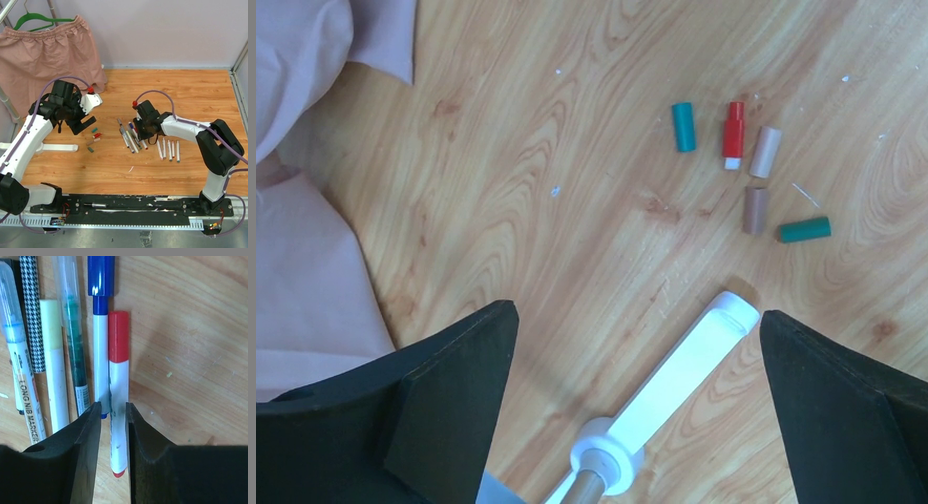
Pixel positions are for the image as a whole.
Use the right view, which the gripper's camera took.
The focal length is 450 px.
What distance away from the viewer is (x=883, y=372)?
0.276ft

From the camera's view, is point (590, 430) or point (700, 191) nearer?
point (700, 191)

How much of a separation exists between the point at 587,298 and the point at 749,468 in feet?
0.612

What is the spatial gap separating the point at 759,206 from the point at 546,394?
244mm

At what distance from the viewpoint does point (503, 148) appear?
348mm

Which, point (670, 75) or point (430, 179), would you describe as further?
point (430, 179)

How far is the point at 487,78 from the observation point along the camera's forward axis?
0.337m

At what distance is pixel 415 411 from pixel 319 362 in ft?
1.191

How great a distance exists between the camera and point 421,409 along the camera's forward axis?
0.294ft

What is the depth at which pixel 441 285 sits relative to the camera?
1.340 ft

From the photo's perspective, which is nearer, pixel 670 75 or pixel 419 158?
pixel 670 75

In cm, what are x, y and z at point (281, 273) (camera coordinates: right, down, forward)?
(-23.7, 1.7, 37.1)

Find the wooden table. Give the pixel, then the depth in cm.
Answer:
(533, 158), 34.1 cm

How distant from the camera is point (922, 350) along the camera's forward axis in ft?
0.897

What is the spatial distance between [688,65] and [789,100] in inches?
2.60

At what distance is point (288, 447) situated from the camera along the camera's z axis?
0.191 feet

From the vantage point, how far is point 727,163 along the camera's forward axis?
0.278 metres

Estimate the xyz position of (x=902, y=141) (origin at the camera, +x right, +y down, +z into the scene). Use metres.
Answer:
(0.182, -0.065, 0.248)
